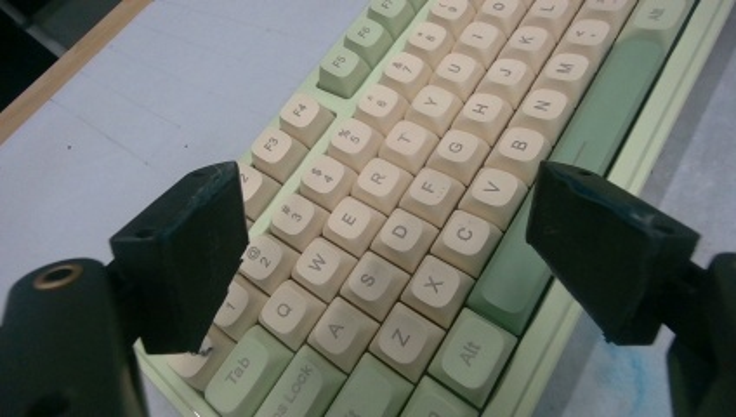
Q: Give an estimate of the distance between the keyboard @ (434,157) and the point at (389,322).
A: 6.0 cm
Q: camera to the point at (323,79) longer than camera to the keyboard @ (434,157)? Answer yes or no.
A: Yes
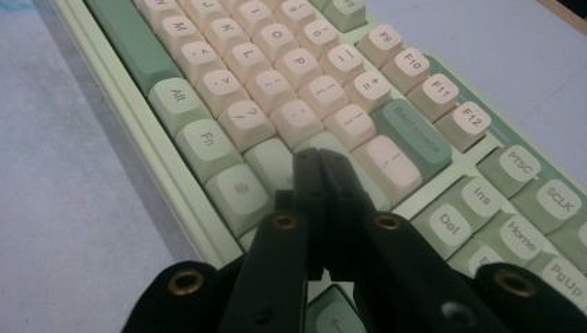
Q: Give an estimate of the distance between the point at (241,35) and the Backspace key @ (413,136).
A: 9.0 cm
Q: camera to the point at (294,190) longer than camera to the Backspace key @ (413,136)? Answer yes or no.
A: No
